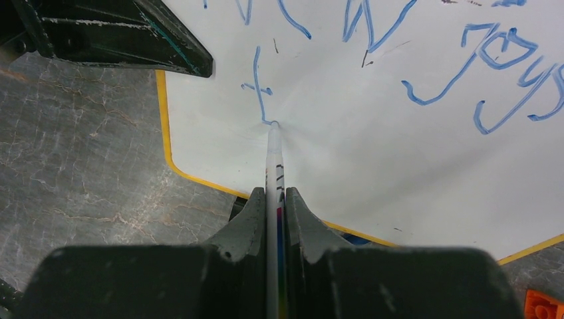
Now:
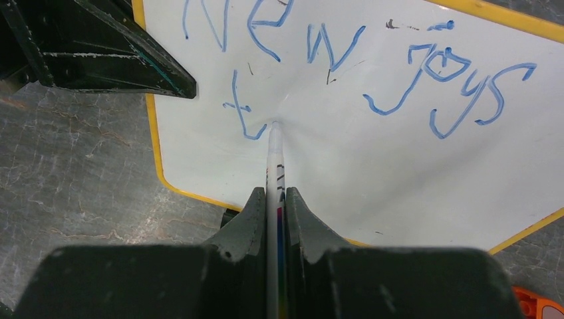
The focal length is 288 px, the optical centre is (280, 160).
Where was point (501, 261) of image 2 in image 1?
[519, 263]
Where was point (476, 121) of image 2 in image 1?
[529, 116]
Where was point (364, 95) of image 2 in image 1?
[403, 81]
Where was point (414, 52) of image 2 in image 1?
[470, 32]
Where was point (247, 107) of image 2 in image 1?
[268, 90]
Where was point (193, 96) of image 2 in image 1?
[208, 75]
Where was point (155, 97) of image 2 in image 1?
[166, 74]
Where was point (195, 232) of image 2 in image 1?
[202, 219]
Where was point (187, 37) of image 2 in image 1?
[205, 6]
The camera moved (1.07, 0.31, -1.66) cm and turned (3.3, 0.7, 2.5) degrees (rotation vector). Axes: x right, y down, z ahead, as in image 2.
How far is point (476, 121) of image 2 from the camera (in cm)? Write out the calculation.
Same point in image 1: (529, 116)
Lens distortion: small
Without the rotation = (529, 116) rotated by (-3.3, -0.7, -2.5) degrees = (519, 123)
Disparity in x = 519 - 476 = 43 px
Pixels from centre = 519 - 280 = 239 px
Depth = (focal length · move right - pixels from centre · move ahead) / disparity = (288 · 1.07 - 239 · (-1.66)) / 43 = (308.16 - (-396.74)) / 43 = 704.9 / 43 = 16.4 cm
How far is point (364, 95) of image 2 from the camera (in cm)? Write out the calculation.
Same point in image 1: (403, 81)
Lens distortion: small
Without the rotation = (403, 81) rotated by (-3.3, -0.7, -2.5) degrees = (394, 94)
Disparity in x = 394 - 364 = 30 px
Pixels from centre = 394 - 280 = 114 px
Depth = (focal length · move right - pixels from centre · move ahead) / disparity = (288 · 1.07 - 114 · (-1.66)) / 30 = (308.16 - (-189.24)) / 30 = 497.4 / 30 = 16.6 cm
